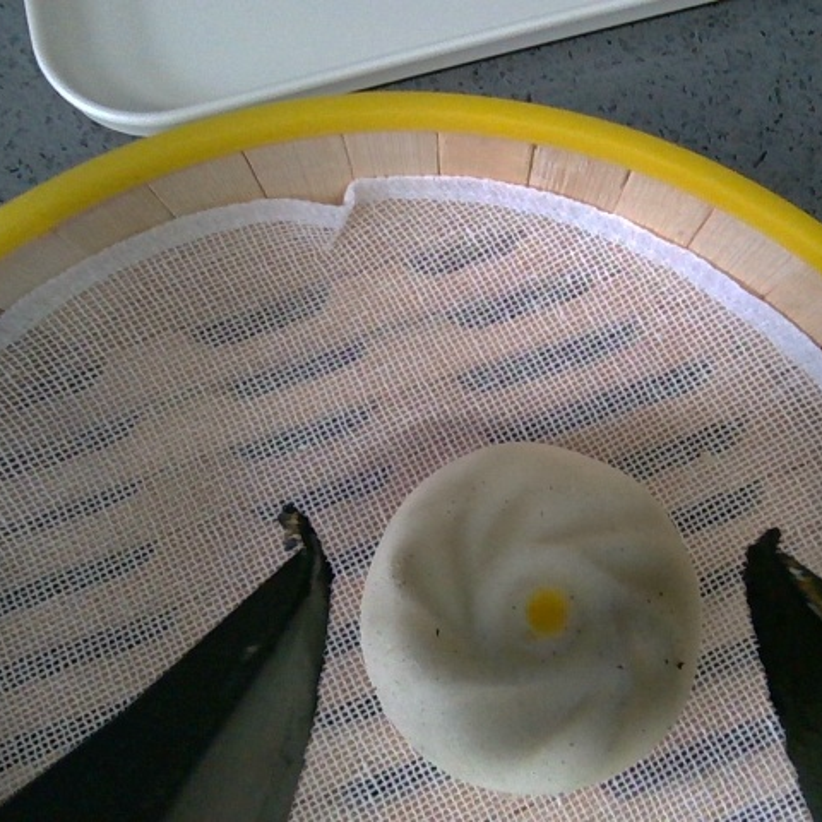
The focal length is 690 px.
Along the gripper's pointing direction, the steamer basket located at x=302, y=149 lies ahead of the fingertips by 5.2 cm.
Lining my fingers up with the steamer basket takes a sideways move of 3.9 cm to the left.
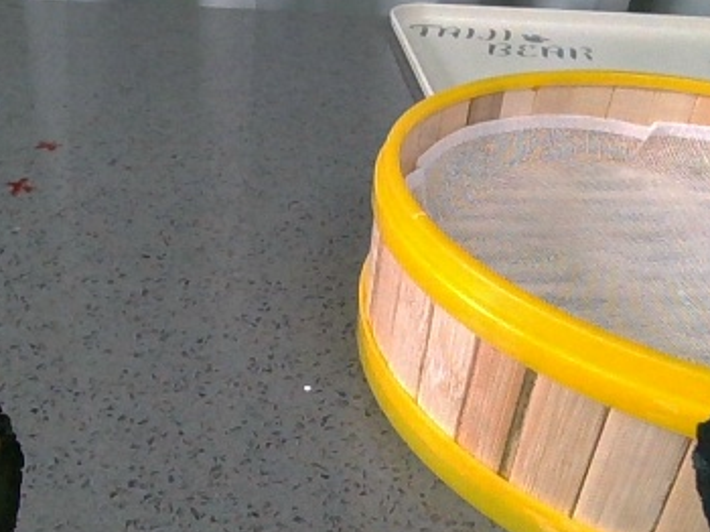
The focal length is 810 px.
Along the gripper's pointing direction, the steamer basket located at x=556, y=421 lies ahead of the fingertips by 7.3 cm.
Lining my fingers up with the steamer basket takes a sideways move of 5.8 cm to the right.
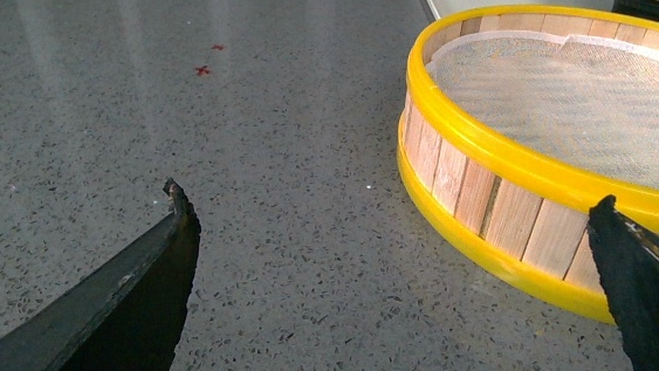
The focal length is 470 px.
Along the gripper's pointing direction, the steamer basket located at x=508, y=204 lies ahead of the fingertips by 7.5 cm.
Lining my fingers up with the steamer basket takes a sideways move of 5.8 cm to the right.
